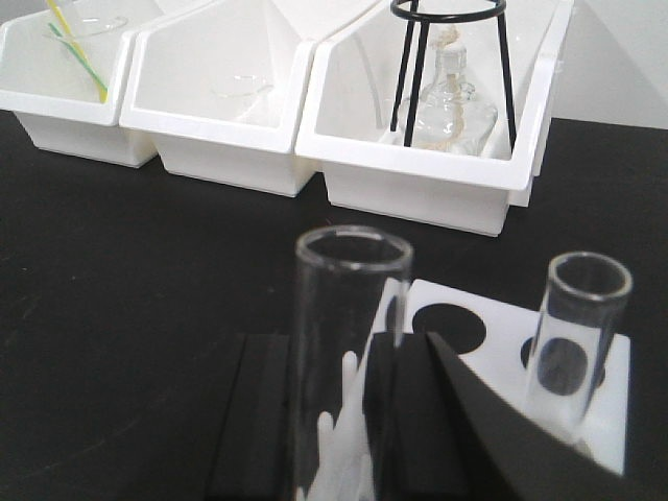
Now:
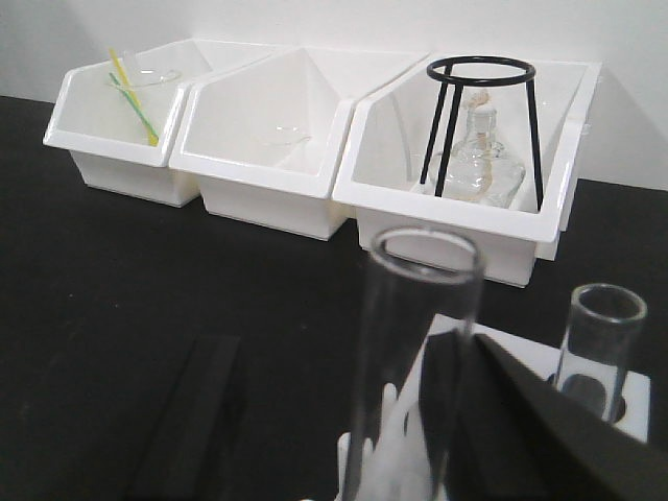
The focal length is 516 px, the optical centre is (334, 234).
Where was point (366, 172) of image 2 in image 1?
[331, 123]
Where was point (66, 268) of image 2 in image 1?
[18, 240]
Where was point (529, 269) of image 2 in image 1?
[502, 218]
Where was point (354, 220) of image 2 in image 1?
[321, 174]
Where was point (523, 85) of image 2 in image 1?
[494, 19]
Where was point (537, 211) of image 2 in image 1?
[509, 156]
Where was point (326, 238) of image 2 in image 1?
[293, 194]
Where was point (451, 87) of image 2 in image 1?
[417, 24]
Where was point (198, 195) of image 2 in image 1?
[156, 154]
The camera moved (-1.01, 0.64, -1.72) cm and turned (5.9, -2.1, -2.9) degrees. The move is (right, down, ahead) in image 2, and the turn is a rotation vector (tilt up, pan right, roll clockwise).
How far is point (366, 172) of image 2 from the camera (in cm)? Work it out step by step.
In image 1: (331, 123)
Lens distortion: small
With the camera's turn undone = (331, 123) rotated by (-5.9, 2.1, 2.9) degrees = (354, 178)
Disparity in x = 354 - 366 = -12 px
Pixels from centre = 354 - 334 = 20 px
Depth = (focal length * move right - pixels from centre * move ahead) / disparity = (516 * (-1.01) - 20 * (-1.72)) / (-12) = (-521.16 - (-34.4)) / (-12) = -486.76 / (-12) = 40.6 cm
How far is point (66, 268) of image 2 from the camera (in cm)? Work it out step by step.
In image 1: (18, 240)
Lens distortion: small
With the camera's turn undone = (18, 240) rotated by (-5.9, 2.1, 2.9) degrees = (41, 277)
Disparity in x = 41 - 66 = -25 px
Pixels from centre = 41 - 334 = -293 px
Depth = (focal length * move right - pixels from centre * move ahead) / disparity = (516 * (-1.01) - (-293) * (-1.72)) / (-25) = (-521.16 - 503.96) / (-25) = -1025.12 / (-25) = 41.0 cm
